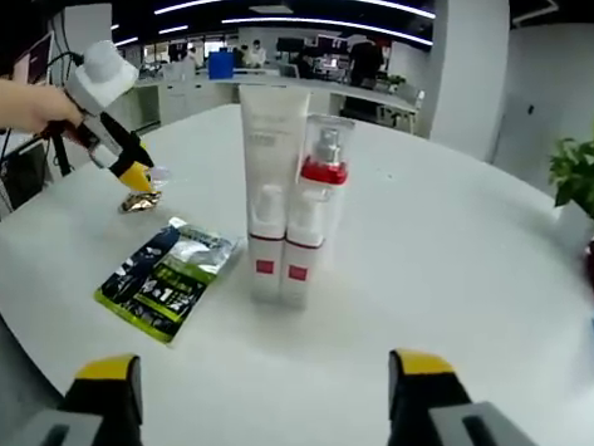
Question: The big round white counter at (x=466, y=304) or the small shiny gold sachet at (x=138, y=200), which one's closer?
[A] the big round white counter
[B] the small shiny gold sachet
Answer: [A] the big round white counter

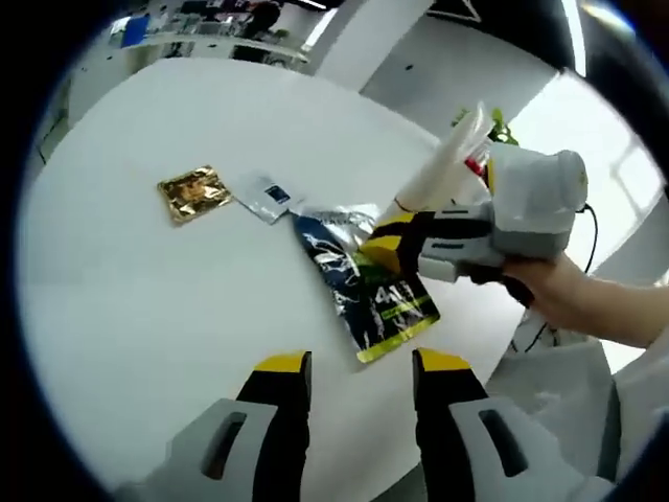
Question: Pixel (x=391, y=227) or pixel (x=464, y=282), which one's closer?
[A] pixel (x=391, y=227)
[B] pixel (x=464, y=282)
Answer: [A] pixel (x=391, y=227)

